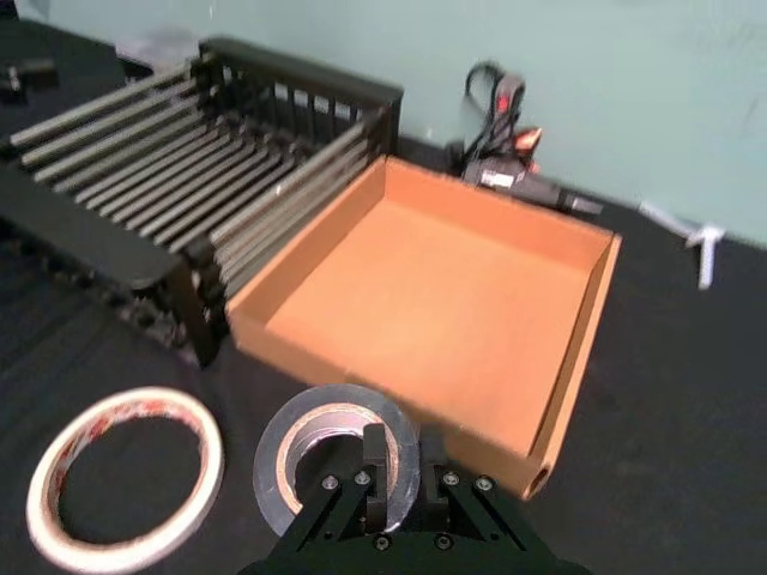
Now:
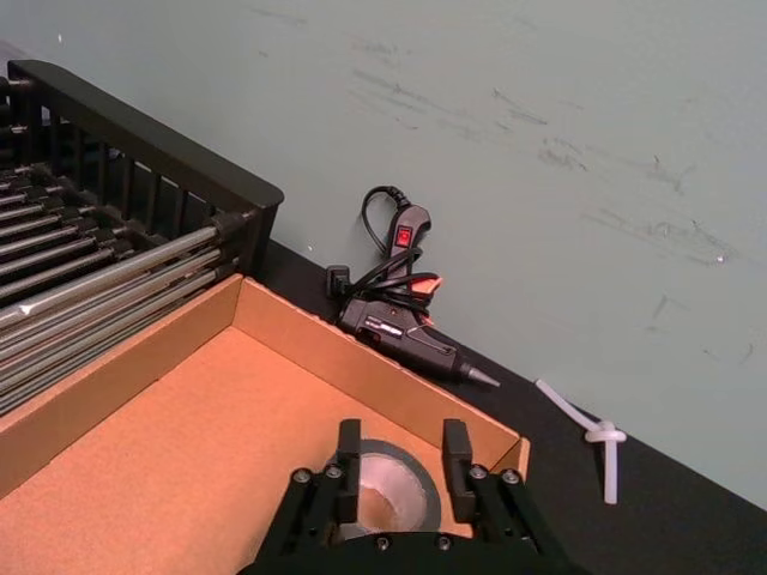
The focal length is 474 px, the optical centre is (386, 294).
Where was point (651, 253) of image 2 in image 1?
[736, 62]
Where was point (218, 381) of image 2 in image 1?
[383, 234]
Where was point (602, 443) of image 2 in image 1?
[700, 245]
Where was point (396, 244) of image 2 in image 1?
[497, 111]
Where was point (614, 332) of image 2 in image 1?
[707, 146]
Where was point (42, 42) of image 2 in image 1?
[200, 14]
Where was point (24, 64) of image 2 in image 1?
[207, 42]
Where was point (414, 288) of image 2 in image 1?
[518, 142]
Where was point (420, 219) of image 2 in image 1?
[514, 84]
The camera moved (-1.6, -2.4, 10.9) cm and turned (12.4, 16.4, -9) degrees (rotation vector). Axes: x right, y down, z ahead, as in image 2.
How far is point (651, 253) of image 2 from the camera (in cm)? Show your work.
Match in image 1: (736, 62)
Lens distortion: small
Corrected for the turn = (736, 62) rotated by (-12.4, -16.4, 9) degrees = (563, 238)
Shift in x = 563 − 651 = -88 px
Pixels from centre = 563 − 386 = 177 px
Depth = (focal length × move right − pixels from centre × move ahead) ÷ shift = (474 × (-1.6) − 177 × 10.9) ÷ (-88) = (-758.4 − 1929.3) ÷ (-88) = -2687.7 ÷ (-88) = 30.5 cm
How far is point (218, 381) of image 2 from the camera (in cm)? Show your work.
Match in image 1: (383, 234)
Lens distortion: small
Corrected for the turn = (383, 234) rotated by (-12.4, -16.4, 9) degrees = (245, 326)
Shift in y = 326 − 381 = -55 px
Pixels from centre = 326 − 294 = 32 px
Depth = (focal length × move down − pixels from centre × move ahead) ÷ shift = (474 × (-2.4) − 32 × 10.9) ÷ (-55) = (-1137.6 − 348.8) ÷ (-55) = -1486.4 ÷ (-55) = 27.0 cm
